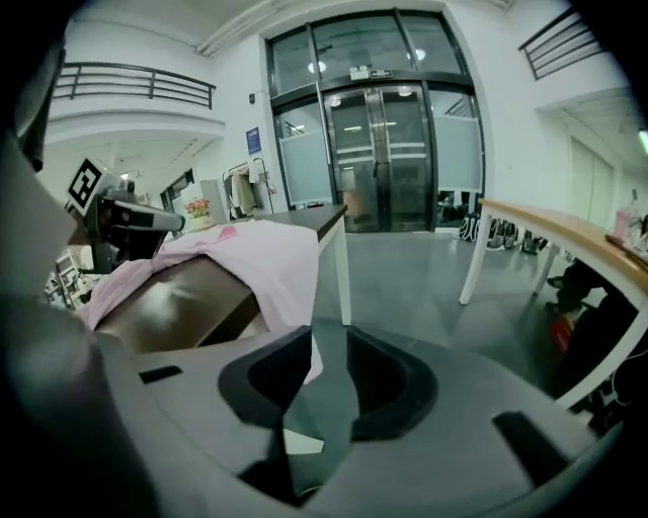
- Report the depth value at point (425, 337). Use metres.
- Close to 0.787 m.
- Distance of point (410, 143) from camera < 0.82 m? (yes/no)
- no
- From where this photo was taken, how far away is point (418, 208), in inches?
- Close to 87.9 in.
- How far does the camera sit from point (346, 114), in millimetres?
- Roughly 1913 mm from the viewpoint.
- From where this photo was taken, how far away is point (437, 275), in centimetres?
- 129.1 cm or so.
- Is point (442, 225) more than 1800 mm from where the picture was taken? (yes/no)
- yes
